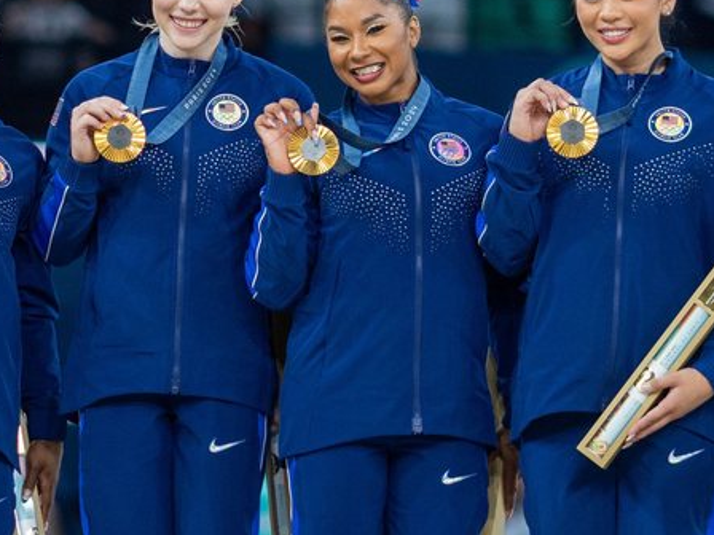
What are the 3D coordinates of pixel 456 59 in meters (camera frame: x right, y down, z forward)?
(0.40, -0.84, 18.12)

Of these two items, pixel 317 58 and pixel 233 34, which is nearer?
pixel 233 34

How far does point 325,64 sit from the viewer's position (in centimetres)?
1792

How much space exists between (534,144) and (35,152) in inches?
57.2

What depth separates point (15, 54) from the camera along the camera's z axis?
18.0 meters

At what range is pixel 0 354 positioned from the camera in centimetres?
1054

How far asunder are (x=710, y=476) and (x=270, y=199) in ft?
3.91

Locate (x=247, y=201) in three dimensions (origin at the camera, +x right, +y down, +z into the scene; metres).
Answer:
(-0.26, -0.16, 10.74)

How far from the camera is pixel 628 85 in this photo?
10548 millimetres

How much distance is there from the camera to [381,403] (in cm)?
1021

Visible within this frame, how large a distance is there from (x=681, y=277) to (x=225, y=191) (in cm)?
115

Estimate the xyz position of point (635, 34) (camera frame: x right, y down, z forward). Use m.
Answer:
(0.65, -0.54, 10.46)

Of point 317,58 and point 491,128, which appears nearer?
point 491,128

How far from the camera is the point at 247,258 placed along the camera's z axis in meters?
10.5

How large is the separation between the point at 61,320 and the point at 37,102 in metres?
1.27

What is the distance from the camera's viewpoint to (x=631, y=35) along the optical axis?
10.5 m

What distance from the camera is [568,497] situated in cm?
1005

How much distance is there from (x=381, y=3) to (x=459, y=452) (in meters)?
1.10

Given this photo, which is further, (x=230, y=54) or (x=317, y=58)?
(x=317, y=58)

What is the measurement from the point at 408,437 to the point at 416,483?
0.11 meters

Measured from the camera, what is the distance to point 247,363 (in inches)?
415
